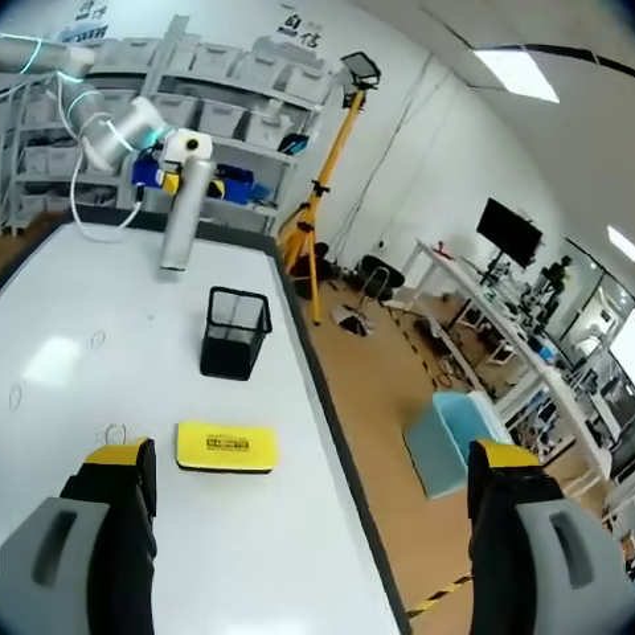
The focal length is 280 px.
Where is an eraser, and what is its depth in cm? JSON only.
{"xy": [226, 446], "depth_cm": 26.3}
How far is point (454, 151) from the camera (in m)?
2.318
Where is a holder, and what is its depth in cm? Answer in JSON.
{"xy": [234, 334], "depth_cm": 31.5}
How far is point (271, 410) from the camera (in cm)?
35.5
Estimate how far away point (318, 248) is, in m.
2.118
